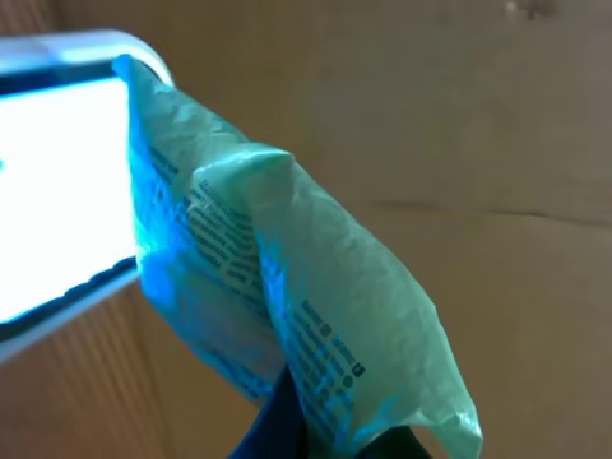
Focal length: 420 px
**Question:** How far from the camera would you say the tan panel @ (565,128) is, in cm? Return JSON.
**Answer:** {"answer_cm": 19.1}

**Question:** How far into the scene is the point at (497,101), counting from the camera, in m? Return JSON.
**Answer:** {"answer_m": 0.193}

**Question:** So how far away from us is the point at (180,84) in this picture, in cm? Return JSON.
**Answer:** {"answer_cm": 22.6}

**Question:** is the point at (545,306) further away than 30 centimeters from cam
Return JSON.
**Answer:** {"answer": false}

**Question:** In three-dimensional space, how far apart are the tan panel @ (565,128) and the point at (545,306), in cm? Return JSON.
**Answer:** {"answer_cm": 10.5}

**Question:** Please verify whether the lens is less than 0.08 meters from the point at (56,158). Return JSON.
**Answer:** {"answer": false}

